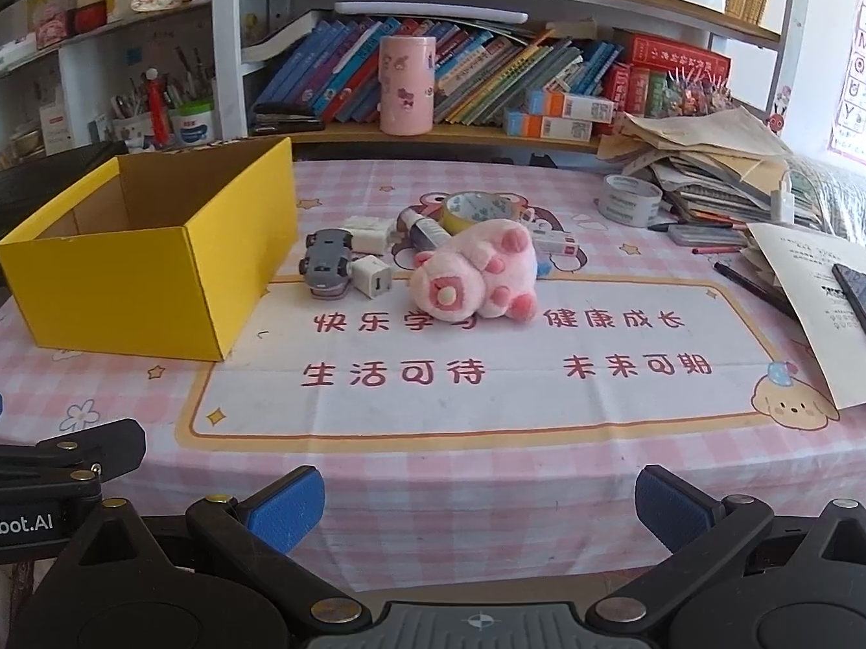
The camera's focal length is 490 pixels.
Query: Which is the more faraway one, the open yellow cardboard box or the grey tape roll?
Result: The grey tape roll.
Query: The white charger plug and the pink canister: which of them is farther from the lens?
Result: The pink canister.
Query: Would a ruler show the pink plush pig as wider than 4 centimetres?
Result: Yes.
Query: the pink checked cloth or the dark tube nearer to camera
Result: The pink checked cloth.
